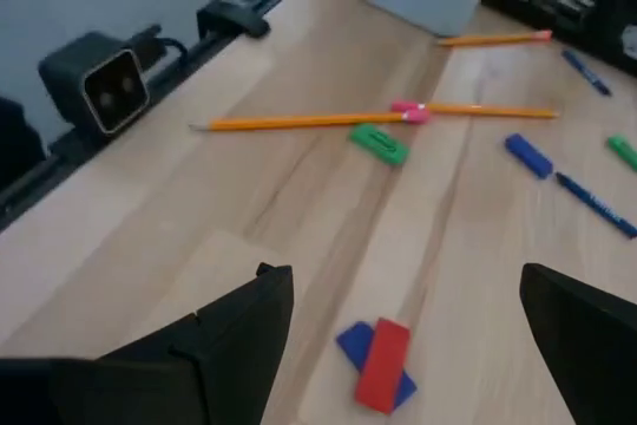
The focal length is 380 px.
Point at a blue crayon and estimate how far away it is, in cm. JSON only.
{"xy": [569, 183], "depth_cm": 34.4}
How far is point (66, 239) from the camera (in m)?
0.209
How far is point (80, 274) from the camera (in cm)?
20.2
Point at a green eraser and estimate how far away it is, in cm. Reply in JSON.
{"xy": [385, 146], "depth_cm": 30.6}
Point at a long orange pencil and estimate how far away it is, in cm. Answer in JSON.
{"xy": [542, 36], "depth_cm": 49.5}
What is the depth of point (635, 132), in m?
0.433
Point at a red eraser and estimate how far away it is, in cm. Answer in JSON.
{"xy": [385, 364], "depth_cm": 20.5}
